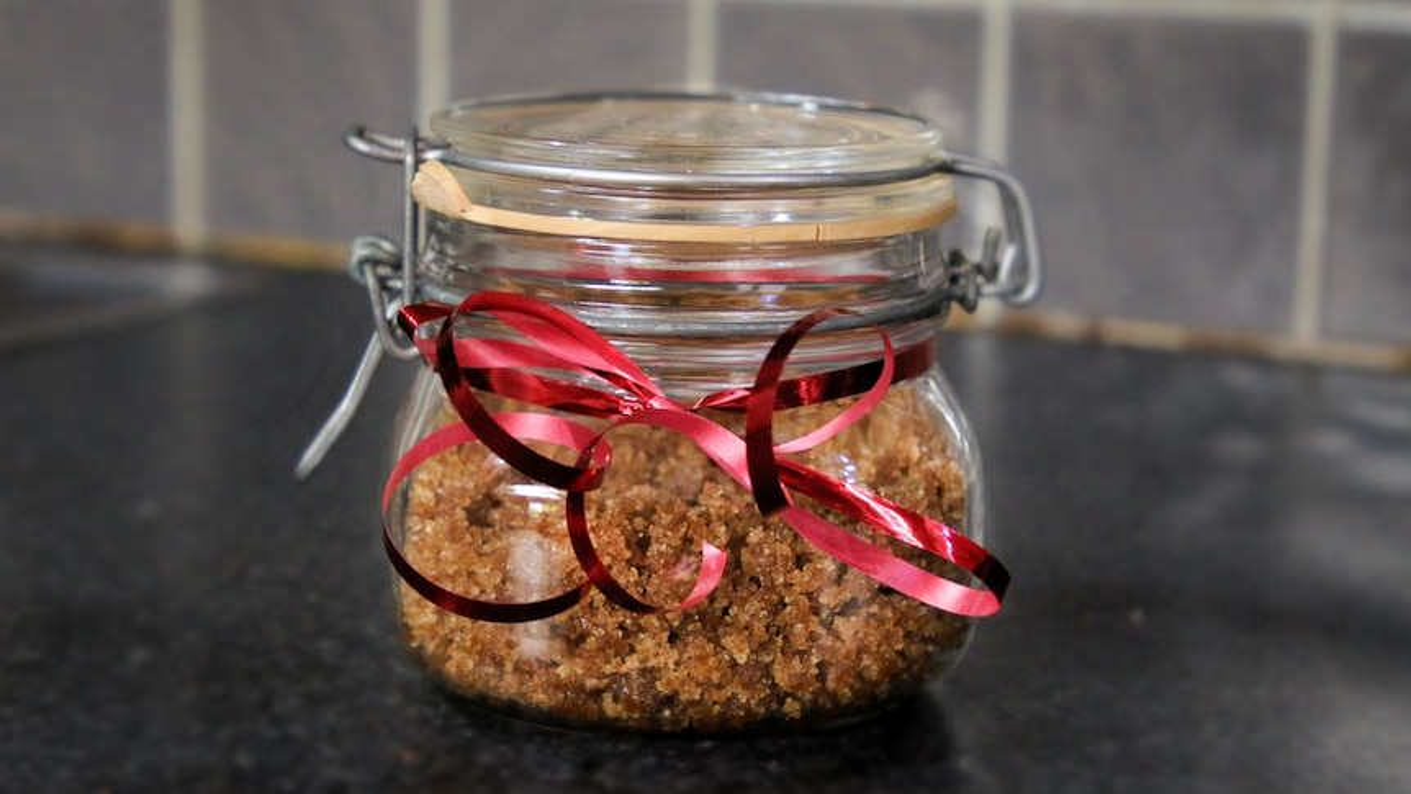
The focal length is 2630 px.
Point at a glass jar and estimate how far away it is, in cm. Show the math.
Location: (683, 408)
Edge pixels: (624, 94), (747, 727)
Size in pixels = √((747 − 624)² + (727 − 94)²) = 645 px
Actual size ≈ 11.5 cm
Depth = focal length × actual size / size in pixels = 2630 × 11.5 / 645 = 46.9 cm
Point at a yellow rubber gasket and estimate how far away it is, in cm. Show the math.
Location: (558, 225)
Edge pixels: (416, 200), (946, 220)
Size in pixels = √((946 − 416)² + (220 − 200)²) = 530 px
Actual size ≈ 9.4 cm
Depth = focal length × actual size / size in pixels = 2630 × 9.4 / 530 = 46.6 cm
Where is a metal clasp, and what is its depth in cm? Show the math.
Location: (380, 290)
Edge pixels: (305, 477), (413, 126)
Size in pixels = √((413 − 305)² + (477 − 126)²) = 367 px
Actual size ≈ 6.8 cm
Depth = focal length × actual size / size in pixels = 2630 × 6.8 / 367 = 48.7 cm
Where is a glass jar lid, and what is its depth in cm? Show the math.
Location: (688, 167)
Edge pixels: (428, 162), (948, 177)
Size in pixels = √((948 − 428)² + (177 − 162)²) = 520 px
Actual size ≈ 9.3 cm
Depth = focal length × actual size / size in pixels = 2630 × 9.3 / 520 = 47.0 cm
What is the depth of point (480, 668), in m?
0.478
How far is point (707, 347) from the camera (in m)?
0.468
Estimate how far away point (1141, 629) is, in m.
0.560
